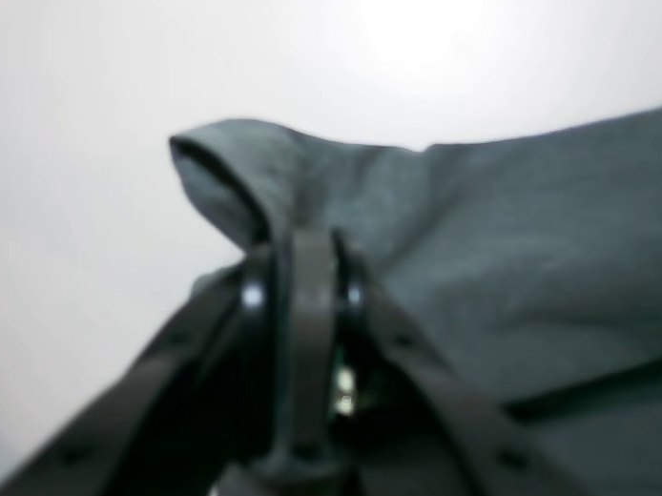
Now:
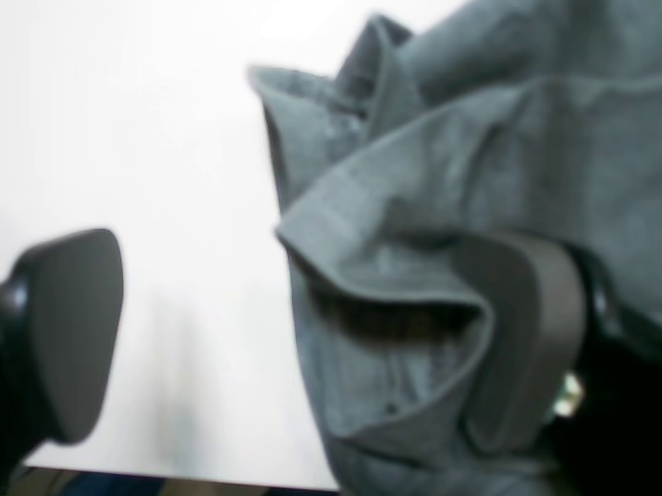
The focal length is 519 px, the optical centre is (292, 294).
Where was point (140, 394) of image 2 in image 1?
out of view
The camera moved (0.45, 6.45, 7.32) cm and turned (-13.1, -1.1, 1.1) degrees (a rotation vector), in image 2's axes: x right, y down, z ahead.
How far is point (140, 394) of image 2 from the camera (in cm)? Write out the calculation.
Match in image 1: out of view, so can't triangulate
Depth ≈ 17.4 cm
